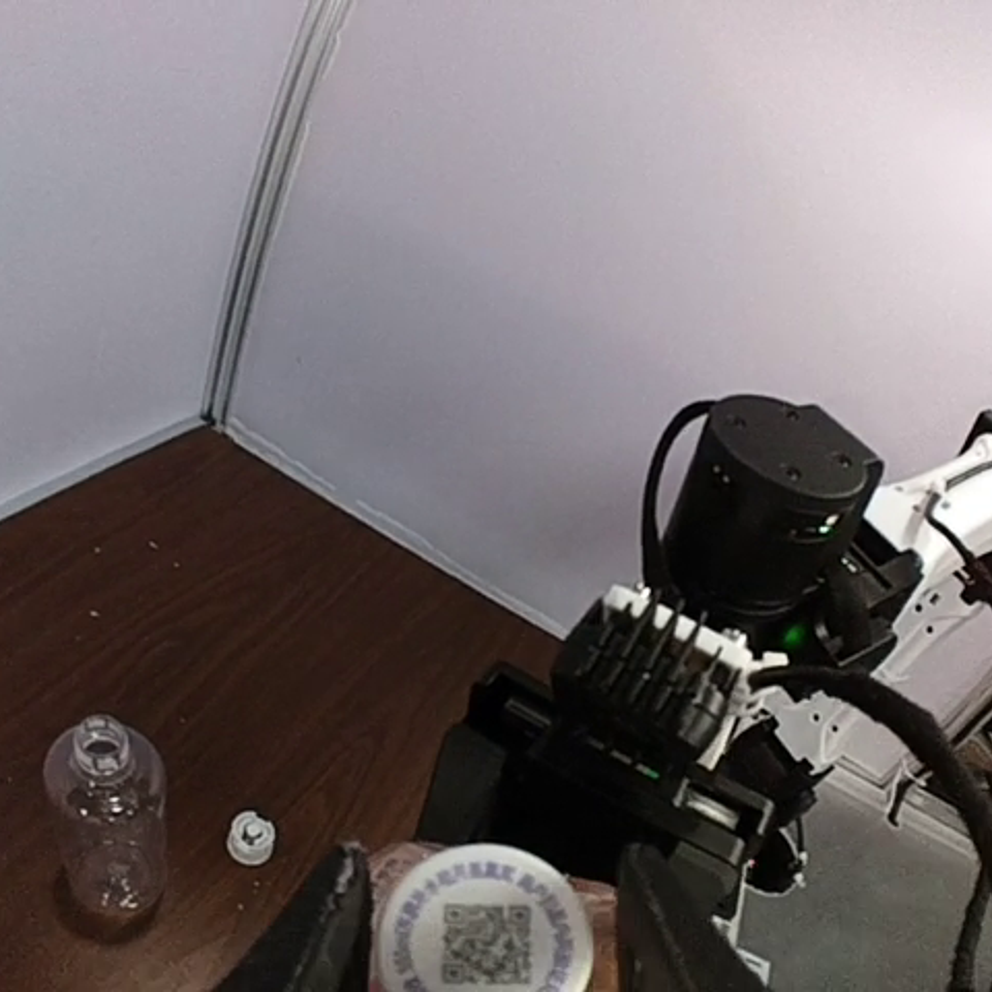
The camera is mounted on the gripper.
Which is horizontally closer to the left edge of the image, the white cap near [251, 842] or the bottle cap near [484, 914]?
The white cap
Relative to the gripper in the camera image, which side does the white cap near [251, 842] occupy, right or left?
Left
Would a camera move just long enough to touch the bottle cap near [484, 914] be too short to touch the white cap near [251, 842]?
Yes
